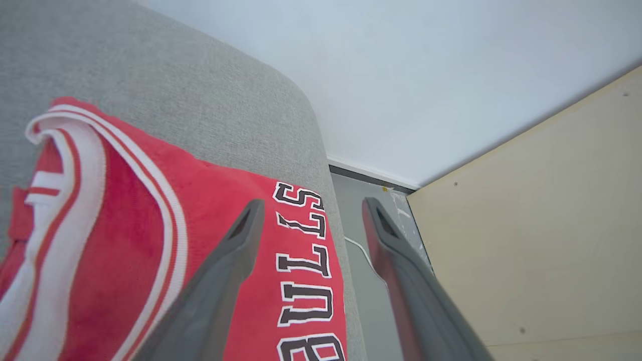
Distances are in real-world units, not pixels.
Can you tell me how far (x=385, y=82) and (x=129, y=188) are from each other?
54.3 cm

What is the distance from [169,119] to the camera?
0.198 metres

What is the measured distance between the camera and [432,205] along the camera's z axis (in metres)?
0.972

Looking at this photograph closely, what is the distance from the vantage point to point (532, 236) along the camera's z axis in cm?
70.4

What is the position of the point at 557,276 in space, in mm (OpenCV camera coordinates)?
(654, 213, 655)

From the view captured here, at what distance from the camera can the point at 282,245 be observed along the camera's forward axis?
181 mm

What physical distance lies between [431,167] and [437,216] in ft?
0.665

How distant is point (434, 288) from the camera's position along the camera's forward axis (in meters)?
0.066

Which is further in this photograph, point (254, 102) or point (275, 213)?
point (254, 102)

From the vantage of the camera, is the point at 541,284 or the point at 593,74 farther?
the point at 541,284

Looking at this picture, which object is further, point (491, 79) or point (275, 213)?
point (491, 79)

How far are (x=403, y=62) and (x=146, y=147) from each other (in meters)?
0.518

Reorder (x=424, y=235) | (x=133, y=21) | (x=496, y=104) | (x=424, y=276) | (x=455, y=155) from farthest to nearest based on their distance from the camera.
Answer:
(x=424, y=235) > (x=455, y=155) > (x=496, y=104) > (x=133, y=21) > (x=424, y=276)

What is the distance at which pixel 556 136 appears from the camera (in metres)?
0.642

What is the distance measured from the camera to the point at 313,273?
0.192m

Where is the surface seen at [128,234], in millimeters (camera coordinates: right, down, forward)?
(-106, 20, 133)

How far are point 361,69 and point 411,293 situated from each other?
53.7 centimetres

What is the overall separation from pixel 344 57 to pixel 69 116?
18.25 inches

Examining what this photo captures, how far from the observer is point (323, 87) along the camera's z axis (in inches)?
21.11

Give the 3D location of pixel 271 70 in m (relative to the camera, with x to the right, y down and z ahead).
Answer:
(-0.070, -0.178, 0.339)

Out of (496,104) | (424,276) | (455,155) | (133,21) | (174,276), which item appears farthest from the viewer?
(455,155)

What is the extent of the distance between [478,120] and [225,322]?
826mm

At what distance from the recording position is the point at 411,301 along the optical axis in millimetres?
66
